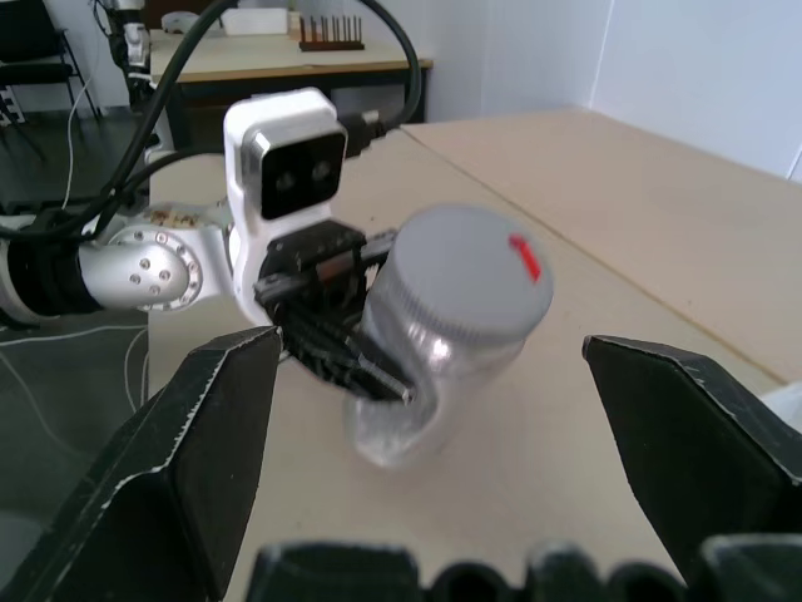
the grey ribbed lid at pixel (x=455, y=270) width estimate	5 cm
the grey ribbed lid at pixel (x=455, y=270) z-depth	16 cm
